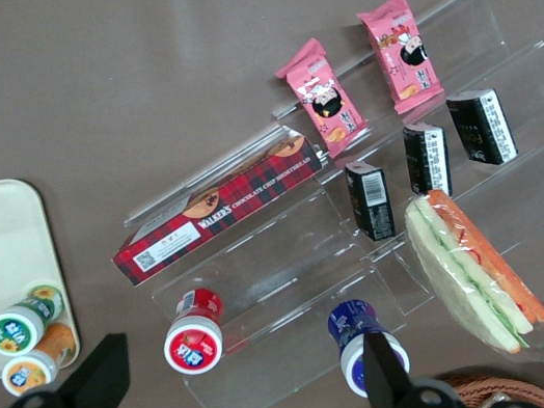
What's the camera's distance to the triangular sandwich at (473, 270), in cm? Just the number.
34.0
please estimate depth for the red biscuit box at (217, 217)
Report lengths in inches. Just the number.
16.4
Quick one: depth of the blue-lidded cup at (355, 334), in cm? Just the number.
34.9
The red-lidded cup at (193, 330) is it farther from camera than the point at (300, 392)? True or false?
false
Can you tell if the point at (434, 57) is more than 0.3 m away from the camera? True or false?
true
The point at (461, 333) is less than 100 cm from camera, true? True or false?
true
